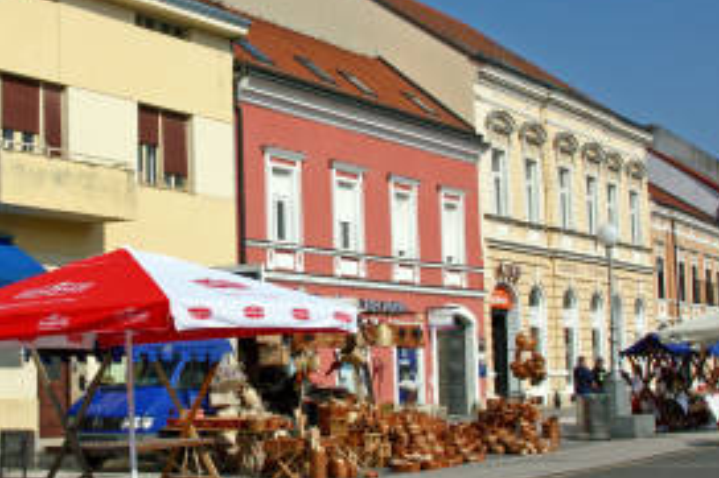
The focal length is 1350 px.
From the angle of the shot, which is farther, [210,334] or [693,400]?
[693,400]

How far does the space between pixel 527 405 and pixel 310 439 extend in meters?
6.15

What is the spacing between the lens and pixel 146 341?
15.7 metres

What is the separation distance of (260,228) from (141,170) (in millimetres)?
4045

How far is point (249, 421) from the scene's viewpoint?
60.7 feet

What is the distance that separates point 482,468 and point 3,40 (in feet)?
37.9

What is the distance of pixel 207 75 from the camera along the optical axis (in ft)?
96.9

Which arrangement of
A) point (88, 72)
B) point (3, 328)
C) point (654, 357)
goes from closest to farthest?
point (3, 328) < point (88, 72) < point (654, 357)

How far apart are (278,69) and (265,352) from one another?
38.9ft

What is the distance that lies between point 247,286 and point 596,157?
121 feet

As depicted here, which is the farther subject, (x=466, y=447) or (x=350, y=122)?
(x=350, y=122)

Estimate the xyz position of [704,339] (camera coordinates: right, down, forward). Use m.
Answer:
(7.04, 2.05, 28.85)

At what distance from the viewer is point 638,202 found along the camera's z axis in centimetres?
5382

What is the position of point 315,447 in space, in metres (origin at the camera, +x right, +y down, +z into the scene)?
(-0.60, 2.84, 18.51)

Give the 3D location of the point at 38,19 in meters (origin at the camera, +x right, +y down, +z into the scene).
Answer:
(-6.08, -4.16, 25.11)

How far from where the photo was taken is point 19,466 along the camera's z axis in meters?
18.2

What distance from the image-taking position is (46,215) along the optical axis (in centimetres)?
2421

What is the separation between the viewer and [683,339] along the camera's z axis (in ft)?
95.9

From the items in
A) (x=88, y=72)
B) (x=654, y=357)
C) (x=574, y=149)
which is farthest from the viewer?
(x=574, y=149)

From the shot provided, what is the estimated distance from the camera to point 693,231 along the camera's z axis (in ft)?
205

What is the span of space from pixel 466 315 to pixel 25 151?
17.8 meters

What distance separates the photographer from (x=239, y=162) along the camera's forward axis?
30319 mm

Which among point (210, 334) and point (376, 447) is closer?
point (210, 334)
